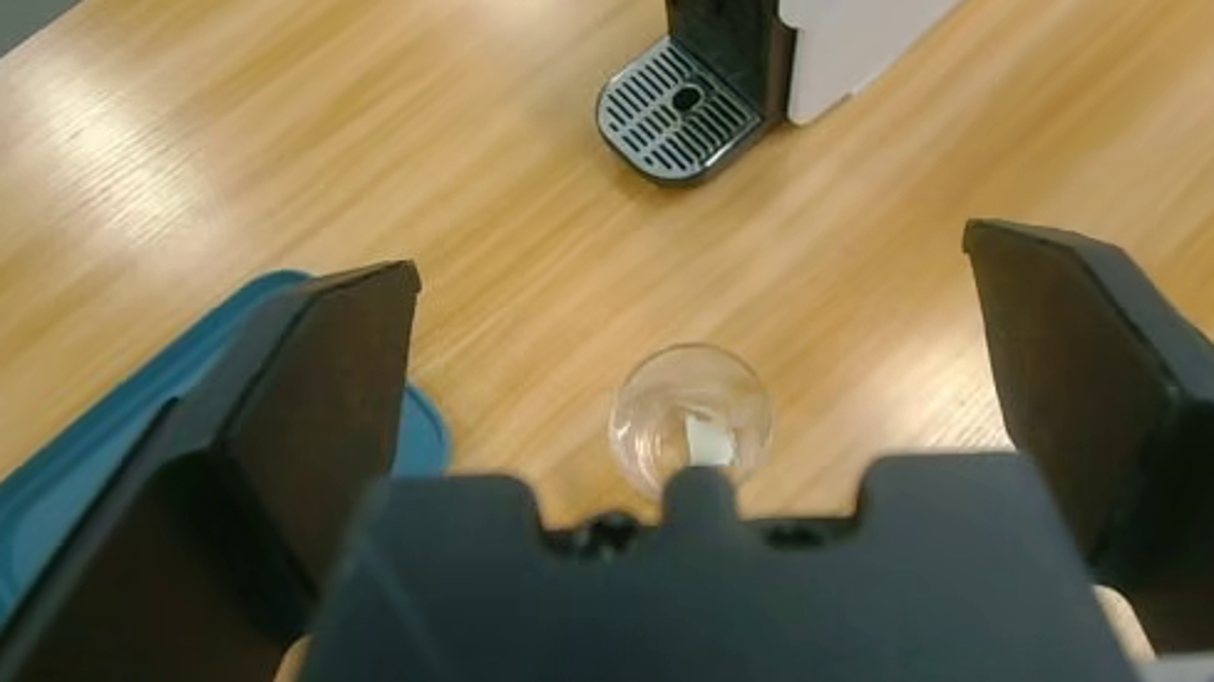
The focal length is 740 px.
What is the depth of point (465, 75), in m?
0.477
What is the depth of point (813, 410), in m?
0.402
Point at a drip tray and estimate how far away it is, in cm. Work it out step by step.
Pixel: (674, 120)
Endpoints: (631, 160), (717, 74)
Size in pixels = √((717 - 631)² + (160 - 74)²) = 122 px
True size ≈ 7.4 cm
Depth = focal length · true size / size in pixels = 740 · 7.4 / 122 = 44.9 cm
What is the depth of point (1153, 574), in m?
0.083
